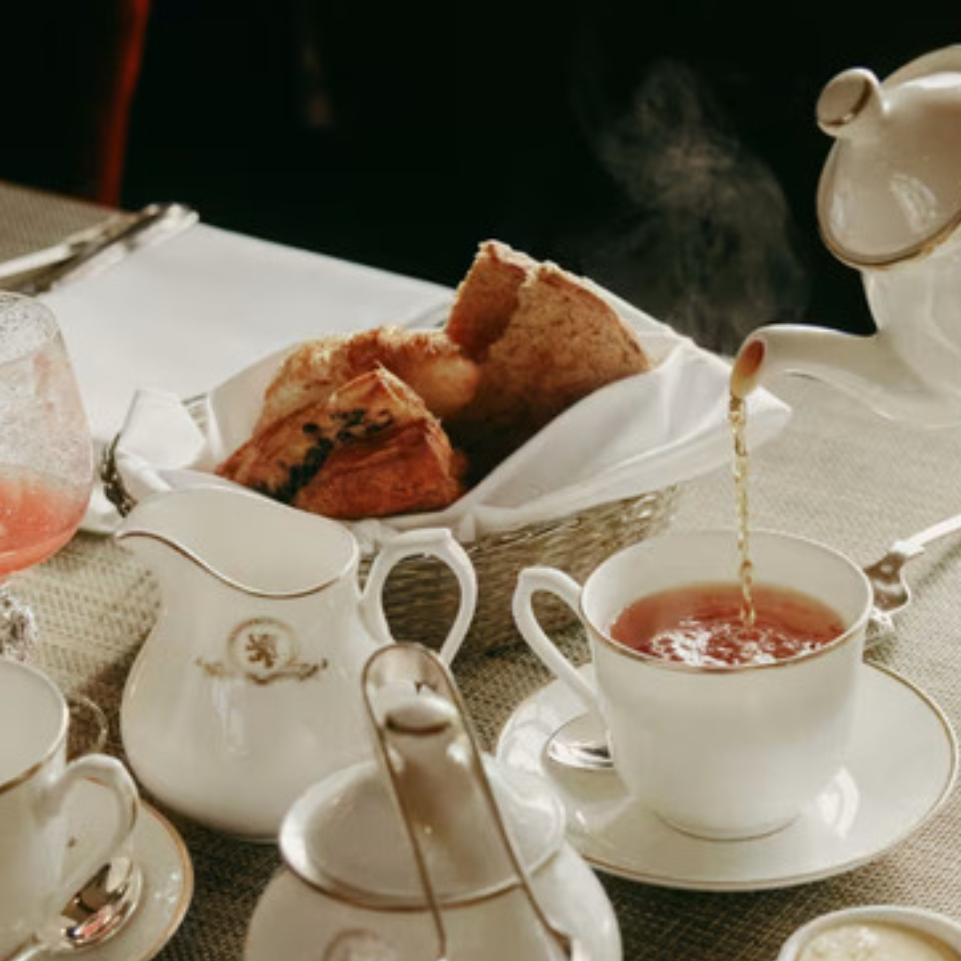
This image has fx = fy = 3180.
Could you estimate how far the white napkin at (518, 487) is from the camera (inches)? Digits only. 45.0
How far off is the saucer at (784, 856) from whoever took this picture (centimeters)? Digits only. 100.5
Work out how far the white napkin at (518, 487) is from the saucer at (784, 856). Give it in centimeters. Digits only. 20.4
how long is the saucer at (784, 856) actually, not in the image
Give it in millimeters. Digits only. 146
